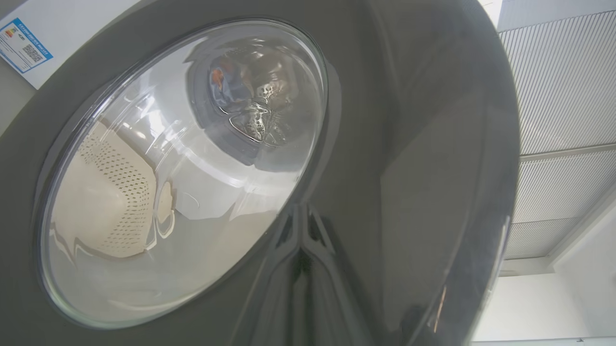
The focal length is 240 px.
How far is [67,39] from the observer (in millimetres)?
331

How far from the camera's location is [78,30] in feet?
1.05

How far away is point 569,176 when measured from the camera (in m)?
0.91

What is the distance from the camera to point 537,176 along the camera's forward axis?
932 millimetres

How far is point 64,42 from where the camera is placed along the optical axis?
334 millimetres

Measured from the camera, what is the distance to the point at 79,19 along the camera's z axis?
30.8 centimetres

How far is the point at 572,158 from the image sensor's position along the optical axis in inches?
34.10

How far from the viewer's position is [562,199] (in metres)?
0.96
